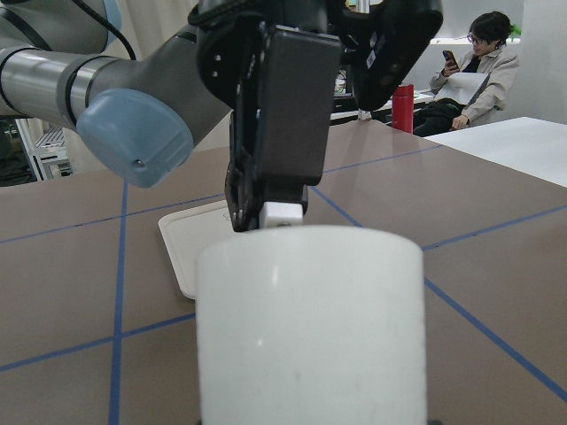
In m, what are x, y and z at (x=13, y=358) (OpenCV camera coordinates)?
(-0.330, 0.179, 0.496)

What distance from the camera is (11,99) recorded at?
382 mm

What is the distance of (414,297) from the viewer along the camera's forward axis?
5.70 inches

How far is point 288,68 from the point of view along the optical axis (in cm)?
17.2

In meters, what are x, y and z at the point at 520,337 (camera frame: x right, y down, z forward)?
(0.254, 0.136, 0.439)

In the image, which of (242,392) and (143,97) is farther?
(143,97)

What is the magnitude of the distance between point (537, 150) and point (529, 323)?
0.97 meters

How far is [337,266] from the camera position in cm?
13.2

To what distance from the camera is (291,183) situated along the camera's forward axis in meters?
0.19

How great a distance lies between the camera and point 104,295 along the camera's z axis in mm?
601

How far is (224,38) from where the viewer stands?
8.60 inches

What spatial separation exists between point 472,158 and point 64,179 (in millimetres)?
1082

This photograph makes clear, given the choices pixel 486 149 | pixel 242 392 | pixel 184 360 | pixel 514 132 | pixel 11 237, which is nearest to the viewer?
pixel 242 392

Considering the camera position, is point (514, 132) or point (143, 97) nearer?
point (143, 97)

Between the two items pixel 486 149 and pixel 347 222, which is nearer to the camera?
pixel 347 222

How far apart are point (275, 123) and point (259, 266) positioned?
0.07 m

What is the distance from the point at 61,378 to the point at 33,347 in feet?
0.28

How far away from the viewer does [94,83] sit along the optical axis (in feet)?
1.11

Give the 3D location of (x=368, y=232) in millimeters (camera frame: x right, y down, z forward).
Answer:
(29, 7, 139)

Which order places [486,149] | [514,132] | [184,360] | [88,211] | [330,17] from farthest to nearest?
1. [514,132]
2. [486,149]
3. [88,211]
4. [184,360]
5. [330,17]

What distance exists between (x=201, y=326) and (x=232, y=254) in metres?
0.03

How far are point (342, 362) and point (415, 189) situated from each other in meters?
0.75

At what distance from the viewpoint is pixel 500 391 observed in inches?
15.00
